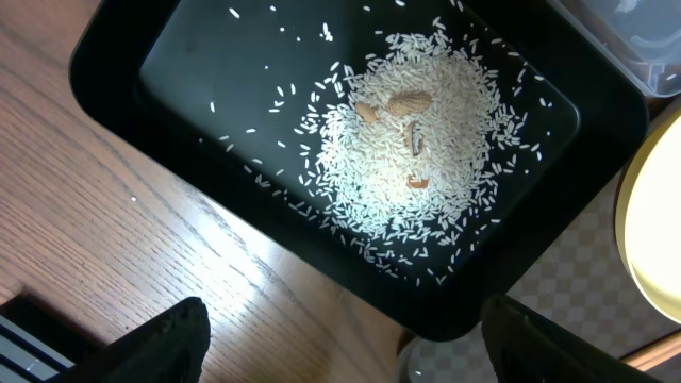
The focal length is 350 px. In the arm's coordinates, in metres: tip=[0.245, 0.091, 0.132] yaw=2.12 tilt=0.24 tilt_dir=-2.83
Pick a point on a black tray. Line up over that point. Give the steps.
Black tray: pixel (138, 86)
Where the gripper would land: (330, 196)
Gap right in the image ~ -0.119 m
Gap up in the image ~ 0.070 m
Image right, in the arm's axes = (cos(yaw), sin(yaw)) = (cos(2.12), sin(2.12)) = (-0.522, 0.853)
Image up, in the arm's axes = (-sin(yaw), cos(yaw)) = (-0.853, -0.522)
Move = gap right * image right + gap up * image up = -0.119 * (-0.522, 0.853) + 0.070 * (-0.853, -0.522) = (0.002, -0.138) m
Target = tip + move = (0.245, 0.091) + (0.002, -0.138) = (0.247, -0.047) m
Length of the move = sqrt(0.002**2 + (-0.138)**2) = 0.138 m
Lined up before moving (within 0.02 m)? 0.138 >= 0.02, so no
